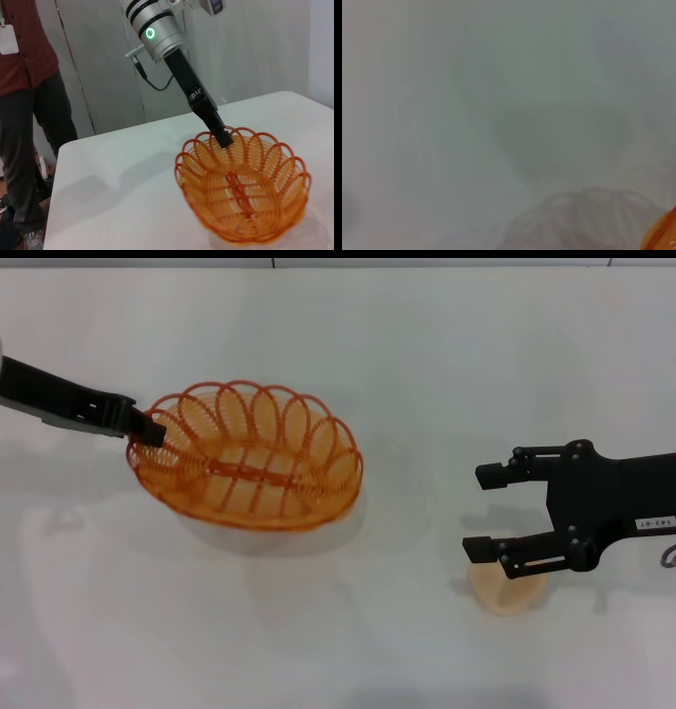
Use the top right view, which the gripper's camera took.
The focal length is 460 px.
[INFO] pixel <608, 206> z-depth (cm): 31.7
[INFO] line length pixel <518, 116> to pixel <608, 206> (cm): 8.7
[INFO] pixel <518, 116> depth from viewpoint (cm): 31.8
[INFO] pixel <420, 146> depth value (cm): 27.8
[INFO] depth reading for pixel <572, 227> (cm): 29.8
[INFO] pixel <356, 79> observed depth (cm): 28.0
